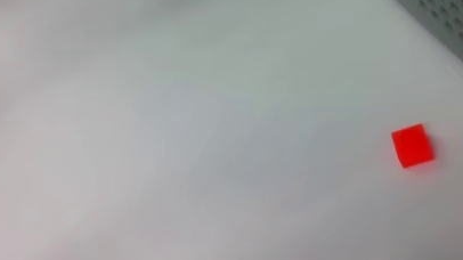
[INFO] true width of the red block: 1.8 cm.
